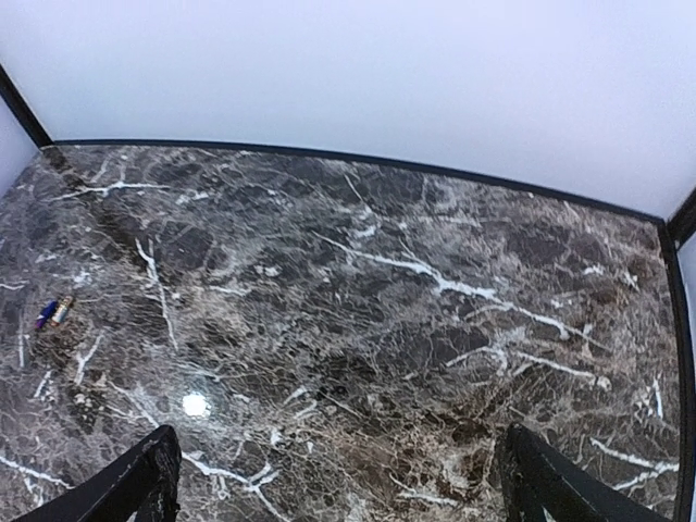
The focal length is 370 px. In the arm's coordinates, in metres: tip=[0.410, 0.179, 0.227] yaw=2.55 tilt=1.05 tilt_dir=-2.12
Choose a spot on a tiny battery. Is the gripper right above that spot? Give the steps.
Tiny battery: pixel (66, 301)
Going straight down, the gripper lands at: (359, 475)
Offset right in the picture ≈ -0.359 m
Offset up in the picture ≈ 0.167 m
Picture right, in the arm's axes = (cos(yaw), sin(yaw)) = (cos(2.55), sin(2.55)) = (-0.830, 0.558)
Picture up, in the arm's axes = (-sin(yaw), cos(yaw)) = (-0.558, -0.830)
Move = offset right × picture right + offset up × picture up = -0.359 × (-0.830, 0.558) + 0.167 × (-0.558, -0.830) = (0.205, -0.339) m
Target = tip + move = (0.410, 0.179) + (0.205, -0.339) = (0.615, -0.160) m
Distance to move = √(0.205² + (-0.339)²) = 0.396 m
Lined up (within 0.02 m)? 0.396 ≥ 0.02, so no
